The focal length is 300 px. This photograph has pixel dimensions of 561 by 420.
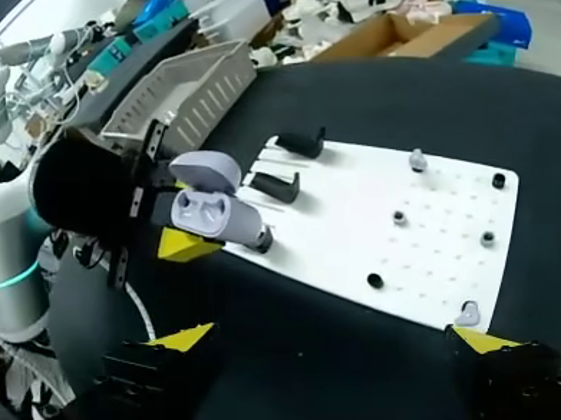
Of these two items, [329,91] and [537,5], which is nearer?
[329,91]

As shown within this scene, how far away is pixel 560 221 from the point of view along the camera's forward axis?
0.591 feet

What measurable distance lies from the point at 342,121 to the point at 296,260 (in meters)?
0.188

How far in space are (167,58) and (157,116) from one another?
78.1cm

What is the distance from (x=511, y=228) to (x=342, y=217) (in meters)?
0.159

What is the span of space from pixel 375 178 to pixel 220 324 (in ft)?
0.721

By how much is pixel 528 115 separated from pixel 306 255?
0.293 meters

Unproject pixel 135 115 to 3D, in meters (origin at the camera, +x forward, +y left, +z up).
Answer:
(0.669, 0.368, 0.232)

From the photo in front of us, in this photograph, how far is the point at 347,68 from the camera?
421 millimetres

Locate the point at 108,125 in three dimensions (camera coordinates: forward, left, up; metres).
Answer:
(0.626, 0.422, 0.200)

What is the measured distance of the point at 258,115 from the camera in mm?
455

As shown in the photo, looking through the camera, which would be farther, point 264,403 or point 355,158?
point 355,158

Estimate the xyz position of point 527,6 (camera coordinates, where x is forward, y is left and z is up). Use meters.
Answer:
(1.326, -1.775, 1.628)

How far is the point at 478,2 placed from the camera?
0.967 metres

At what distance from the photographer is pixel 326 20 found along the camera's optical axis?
32.73 inches

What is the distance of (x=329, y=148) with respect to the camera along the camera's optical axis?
0.337 metres

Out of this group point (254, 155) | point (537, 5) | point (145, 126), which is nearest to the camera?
point (254, 155)

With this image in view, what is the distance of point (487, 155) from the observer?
9.70 inches

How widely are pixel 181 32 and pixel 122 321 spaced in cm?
134.7

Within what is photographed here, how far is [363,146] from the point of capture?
315 millimetres

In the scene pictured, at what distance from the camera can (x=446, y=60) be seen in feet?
1.114

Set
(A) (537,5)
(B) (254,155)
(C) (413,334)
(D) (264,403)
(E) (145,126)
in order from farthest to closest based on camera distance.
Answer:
1. (A) (537,5)
2. (E) (145,126)
3. (B) (254,155)
4. (D) (264,403)
5. (C) (413,334)

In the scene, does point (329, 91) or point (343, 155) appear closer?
point (343, 155)
